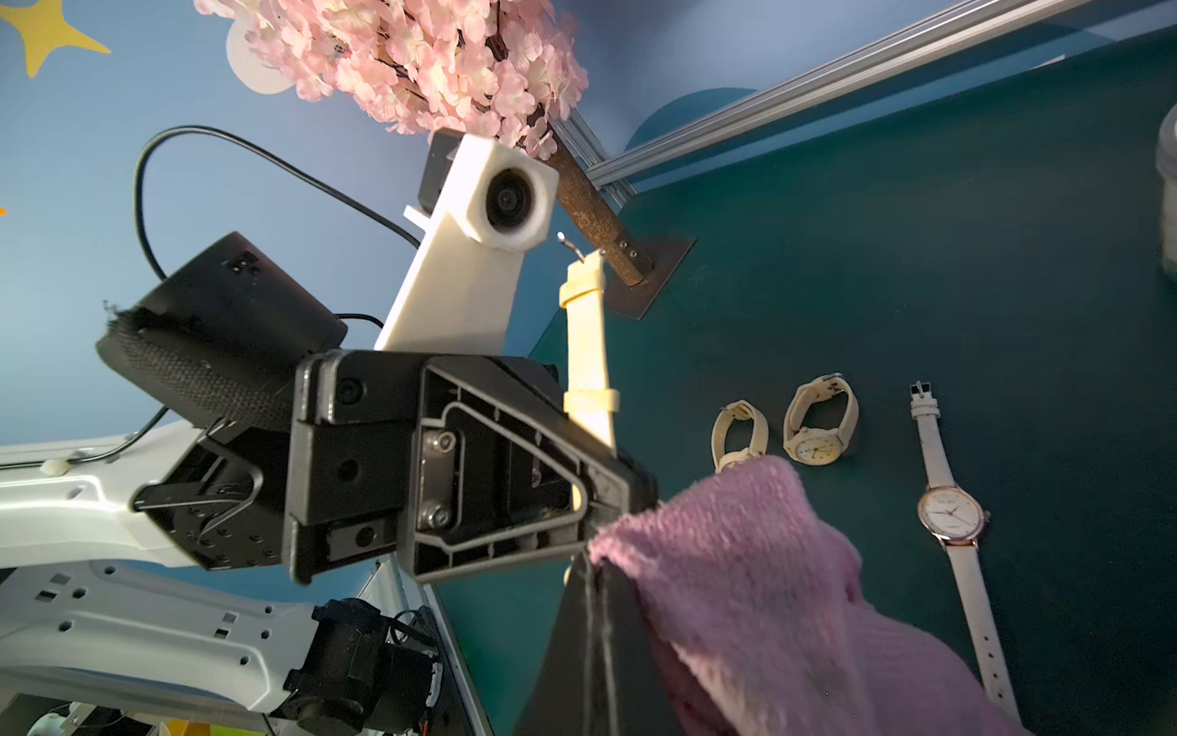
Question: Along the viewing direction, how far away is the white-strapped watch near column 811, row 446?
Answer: 30.2cm from the camera.

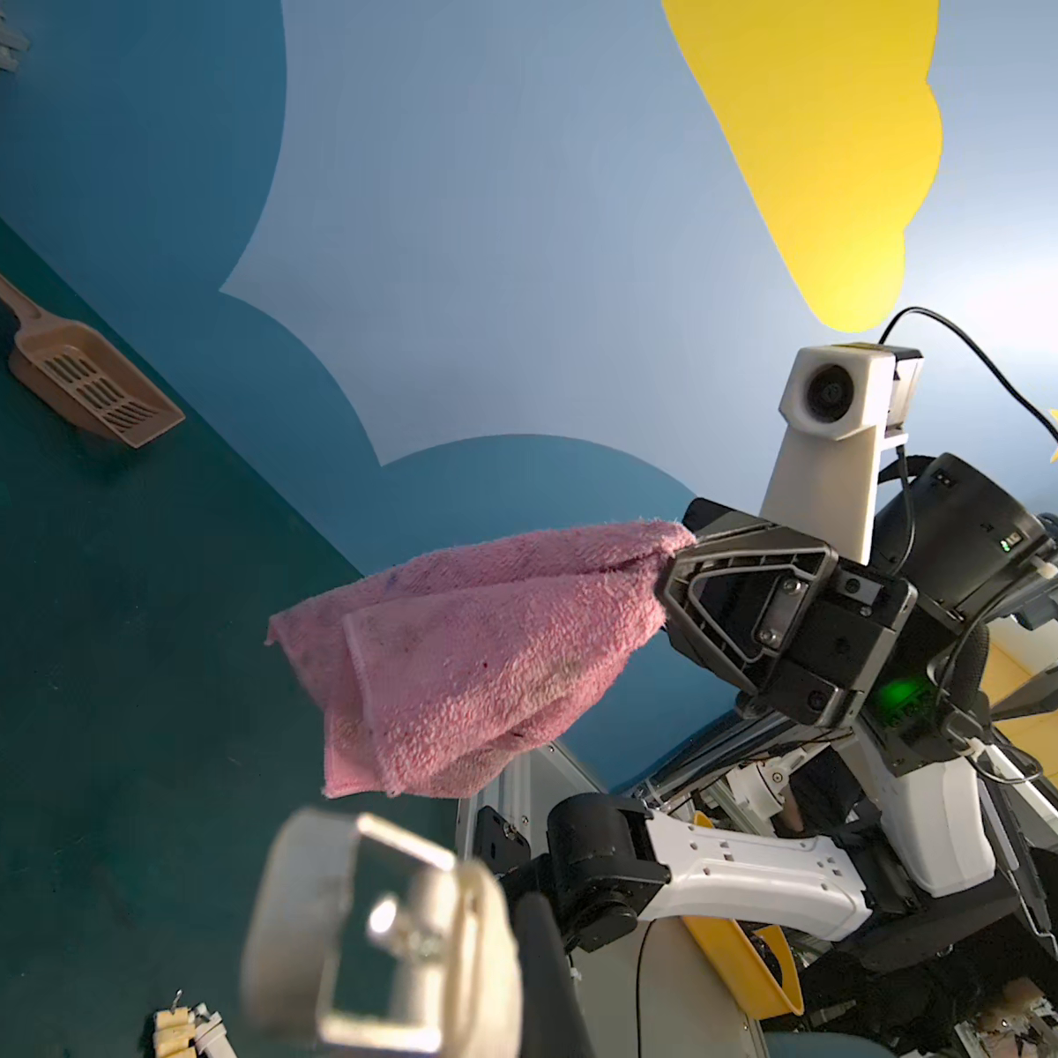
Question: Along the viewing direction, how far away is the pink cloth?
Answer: 21.5cm from the camera.

